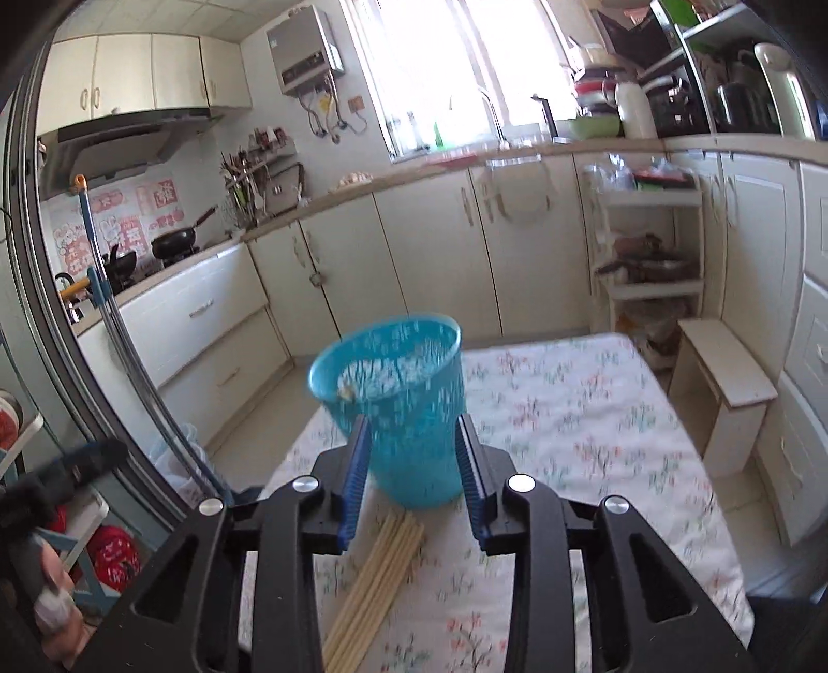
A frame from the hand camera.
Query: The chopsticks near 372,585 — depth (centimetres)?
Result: about 21.8 centimetres
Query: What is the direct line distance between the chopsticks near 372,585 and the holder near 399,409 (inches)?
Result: about 6.5 inches
